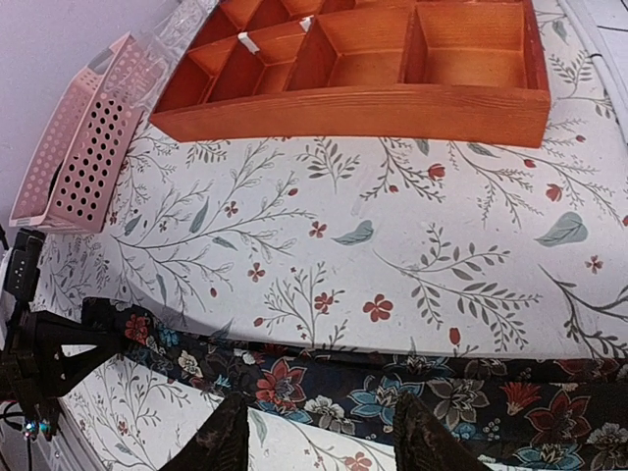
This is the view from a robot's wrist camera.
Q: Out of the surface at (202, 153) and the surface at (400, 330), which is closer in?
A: the surface at (400, 330)
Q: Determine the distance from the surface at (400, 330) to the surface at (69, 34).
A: 69.4 cm
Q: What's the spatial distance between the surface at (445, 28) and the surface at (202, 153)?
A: 24.6 cm
